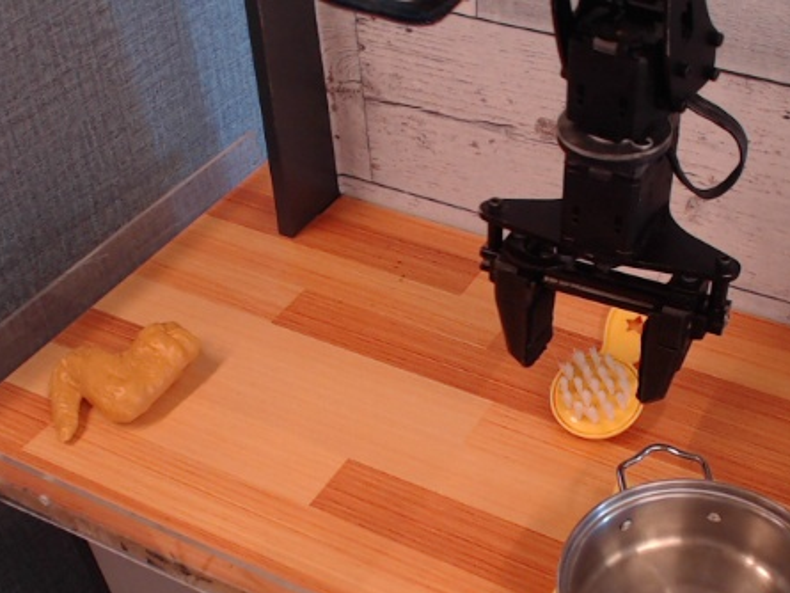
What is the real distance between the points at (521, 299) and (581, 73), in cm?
9.8
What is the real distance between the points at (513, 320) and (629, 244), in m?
0.065
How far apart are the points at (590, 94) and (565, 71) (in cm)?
1.8
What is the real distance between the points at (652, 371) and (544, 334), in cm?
5.9
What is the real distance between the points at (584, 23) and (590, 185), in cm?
5.4
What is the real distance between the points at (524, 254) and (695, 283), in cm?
6.7
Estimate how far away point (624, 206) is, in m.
0.379
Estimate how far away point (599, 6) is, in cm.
37.1
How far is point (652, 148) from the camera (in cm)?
36.3
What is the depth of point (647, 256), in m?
0.395
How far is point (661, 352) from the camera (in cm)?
41.0
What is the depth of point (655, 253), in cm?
39.7
